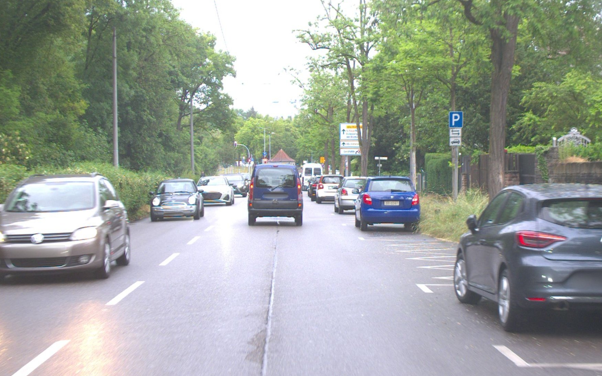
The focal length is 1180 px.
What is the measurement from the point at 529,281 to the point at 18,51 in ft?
143

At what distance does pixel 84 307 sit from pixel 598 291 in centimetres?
588

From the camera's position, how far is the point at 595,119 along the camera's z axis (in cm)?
4228

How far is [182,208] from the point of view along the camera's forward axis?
1595 inches

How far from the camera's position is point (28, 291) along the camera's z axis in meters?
15.7

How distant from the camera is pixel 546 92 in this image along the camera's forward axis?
42693 millimetres

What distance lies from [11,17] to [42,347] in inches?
1706

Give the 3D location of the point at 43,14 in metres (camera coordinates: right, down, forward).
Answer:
(-11.68, -7.82, 53.52)

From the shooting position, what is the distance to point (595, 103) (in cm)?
4112

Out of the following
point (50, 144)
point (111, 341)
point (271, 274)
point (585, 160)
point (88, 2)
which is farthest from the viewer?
point (50, 144)

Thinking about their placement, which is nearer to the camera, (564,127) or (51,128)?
(564,127)

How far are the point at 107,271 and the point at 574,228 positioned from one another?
28.6 feet

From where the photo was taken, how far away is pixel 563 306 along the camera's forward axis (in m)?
10.9

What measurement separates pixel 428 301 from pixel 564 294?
145 inches

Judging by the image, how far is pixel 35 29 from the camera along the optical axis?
52.6 metres

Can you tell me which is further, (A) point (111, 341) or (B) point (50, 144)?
(B) point (50, 144)

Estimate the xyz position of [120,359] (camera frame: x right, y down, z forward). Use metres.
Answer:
(-1.49, 1.40, 9.70)

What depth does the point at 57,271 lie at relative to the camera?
56.3 ft

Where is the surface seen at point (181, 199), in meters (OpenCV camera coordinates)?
(-4.12, 0.41, 40.83)

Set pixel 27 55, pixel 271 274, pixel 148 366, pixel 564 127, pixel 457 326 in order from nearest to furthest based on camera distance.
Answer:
pixel 148 366, pixel 457 326, pixel 271 274, pixel 564 127, pixel 27 55

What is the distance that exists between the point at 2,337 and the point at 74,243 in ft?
19.6

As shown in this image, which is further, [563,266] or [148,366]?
[563,266]

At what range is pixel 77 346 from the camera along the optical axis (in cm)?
1047
